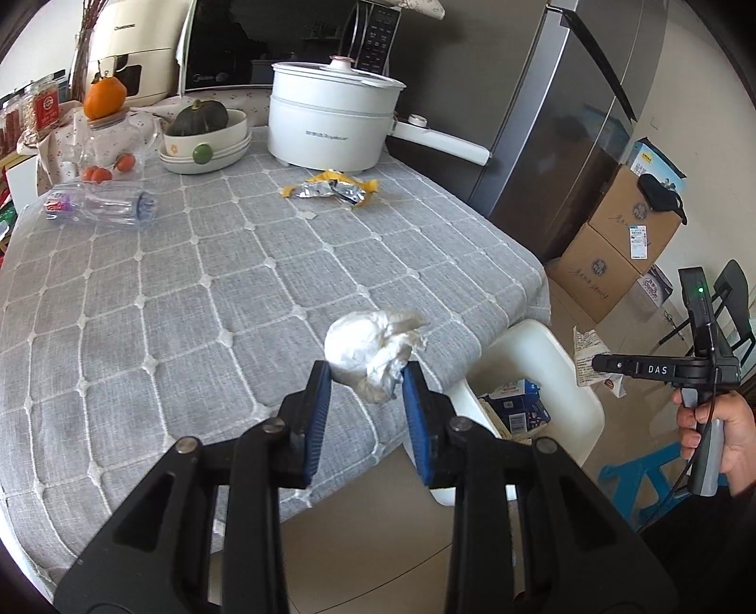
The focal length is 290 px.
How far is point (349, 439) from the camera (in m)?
0.196
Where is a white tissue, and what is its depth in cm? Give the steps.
Position in the image: (368, 346)
Edge pixels: (348, 385), (393, 309)
Size in the image = √((393 - 348)² + (385 - 309)²) = 88 px
Actual size ≈ 4.0 cm
Depth = focal length × actual size / size in the image = 290 × 4.0 / 88 = 13.2 cm
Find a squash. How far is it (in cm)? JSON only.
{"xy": [206, 116], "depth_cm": 34.0}
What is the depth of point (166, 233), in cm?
27.9
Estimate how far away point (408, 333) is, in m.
0.129
